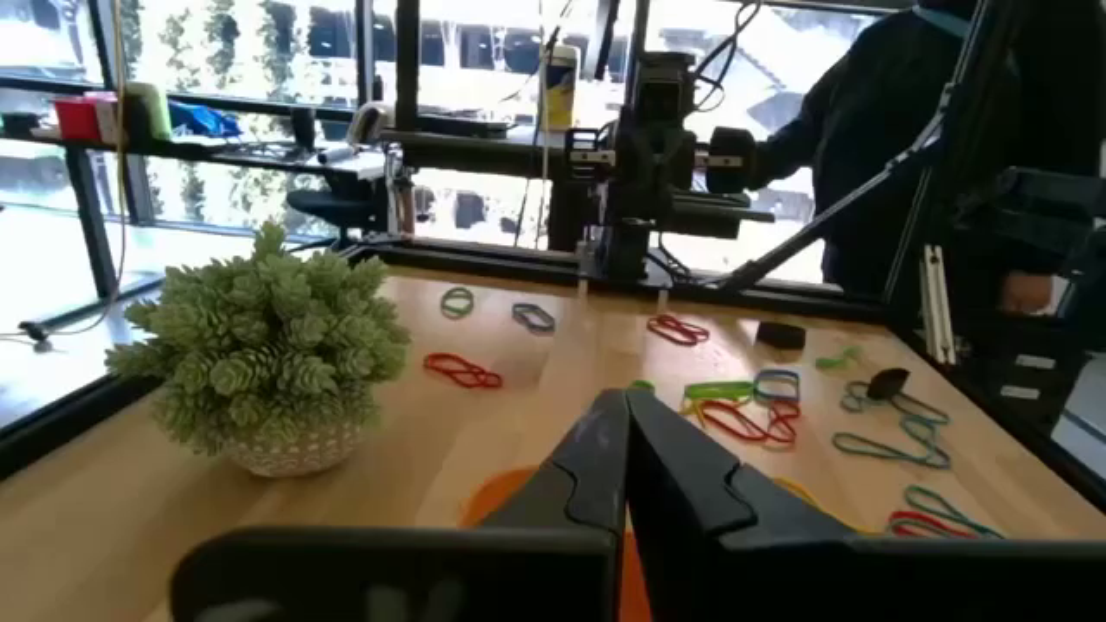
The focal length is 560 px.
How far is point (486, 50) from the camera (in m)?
2.73
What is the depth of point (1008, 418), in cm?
50.8
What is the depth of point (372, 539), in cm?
3.5
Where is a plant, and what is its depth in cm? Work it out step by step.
Pixel: (273, 346)
Opposite edges: (227, 261), (289, 440)
Size in pixels = √((289 - 227)² + (440 - 261)²) = 189 px
Actual size ≈ 10.6 cm
Depth = focal length × actual size / size in pixels = 560 × 10.6 / 189 = 31.4 cm
